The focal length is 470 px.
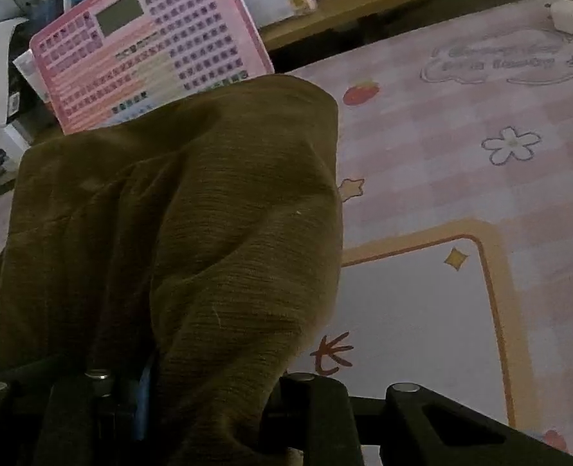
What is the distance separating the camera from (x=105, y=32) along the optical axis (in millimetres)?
568

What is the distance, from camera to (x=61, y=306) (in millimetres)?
145

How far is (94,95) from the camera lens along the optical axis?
601 mm

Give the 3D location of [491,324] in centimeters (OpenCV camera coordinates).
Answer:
(10.9, 4.6, 23.2)

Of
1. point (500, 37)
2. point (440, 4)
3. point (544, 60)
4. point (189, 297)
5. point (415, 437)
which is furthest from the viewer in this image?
point (440, 4)

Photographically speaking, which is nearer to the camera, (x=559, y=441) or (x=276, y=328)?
(x=276, y=328)

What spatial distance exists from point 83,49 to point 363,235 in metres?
0.49

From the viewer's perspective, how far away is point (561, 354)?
201 millimetres

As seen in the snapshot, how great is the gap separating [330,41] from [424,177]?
1.039 ft

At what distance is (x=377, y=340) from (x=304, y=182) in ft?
0.46

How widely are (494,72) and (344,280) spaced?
241 mm

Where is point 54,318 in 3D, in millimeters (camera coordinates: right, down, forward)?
(-77, 29, 144)

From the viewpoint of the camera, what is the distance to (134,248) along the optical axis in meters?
0.15

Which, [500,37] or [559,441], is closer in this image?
[559,441]

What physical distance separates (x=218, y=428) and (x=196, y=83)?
532 mm

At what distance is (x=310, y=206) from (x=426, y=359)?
13.6 centimetres

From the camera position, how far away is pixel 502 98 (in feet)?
1.15

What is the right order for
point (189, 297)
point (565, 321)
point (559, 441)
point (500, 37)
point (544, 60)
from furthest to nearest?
point (500, 37) → point (544, 60) → point (565, 321) → point (559, 441) → point (189, 297)

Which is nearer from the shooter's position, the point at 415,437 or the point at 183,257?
the point at 415,437

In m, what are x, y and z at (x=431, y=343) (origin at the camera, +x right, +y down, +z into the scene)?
(0.078, 0.057, 0.241)

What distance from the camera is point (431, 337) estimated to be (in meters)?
0.24

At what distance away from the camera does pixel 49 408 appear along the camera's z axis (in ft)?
0.23

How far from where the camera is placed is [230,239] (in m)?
0.13
